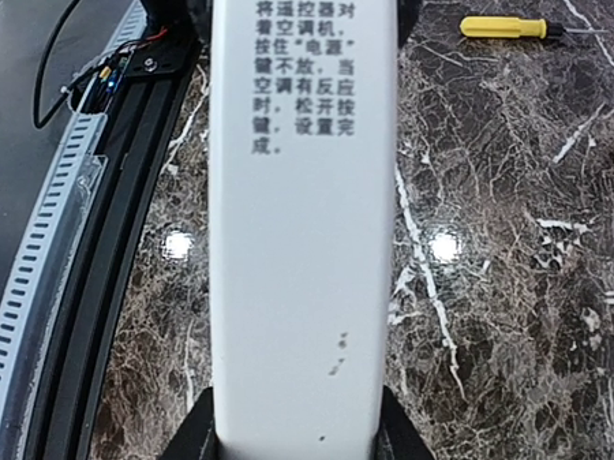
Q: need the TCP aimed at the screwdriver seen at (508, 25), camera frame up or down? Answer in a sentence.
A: Move up in the image.
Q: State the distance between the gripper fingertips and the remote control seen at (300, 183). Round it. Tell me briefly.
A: Approximately 6 centimetres.
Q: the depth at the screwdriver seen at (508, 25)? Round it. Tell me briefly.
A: Looks like 39 centimetres.
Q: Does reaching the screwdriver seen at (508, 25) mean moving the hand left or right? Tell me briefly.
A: Right, judging by the image.
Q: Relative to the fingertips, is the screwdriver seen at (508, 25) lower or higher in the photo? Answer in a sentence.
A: In the photo, the screwdriver seen at (508, 25) appears higher than the fingertips.
